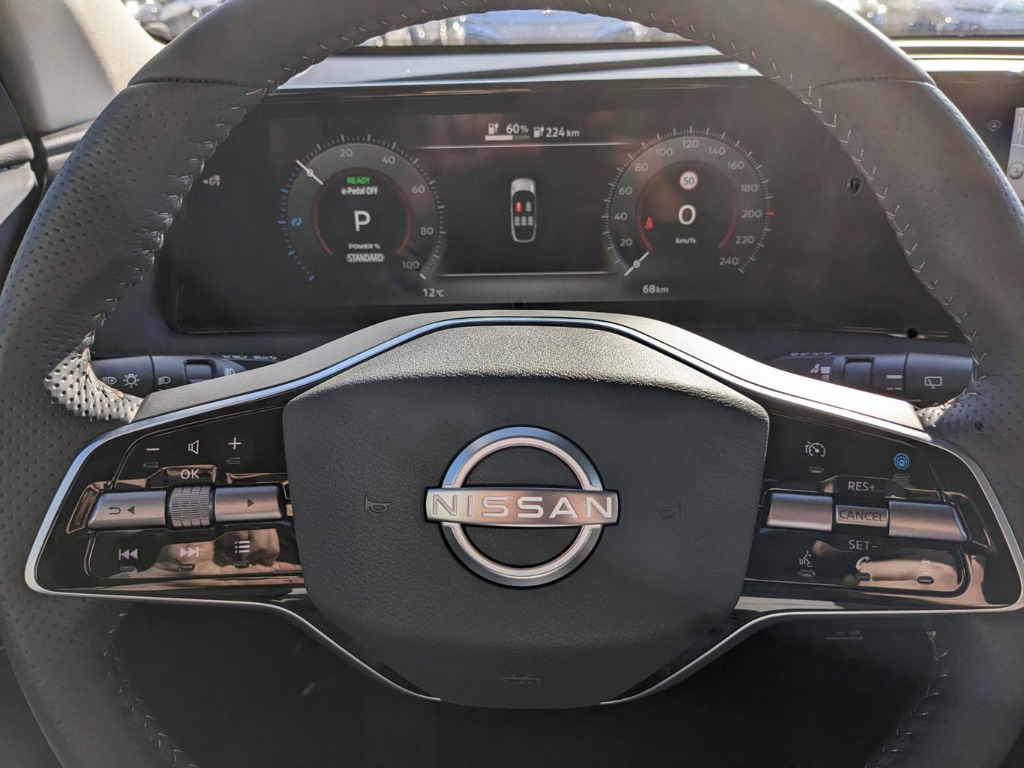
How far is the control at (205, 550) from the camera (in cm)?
28.7
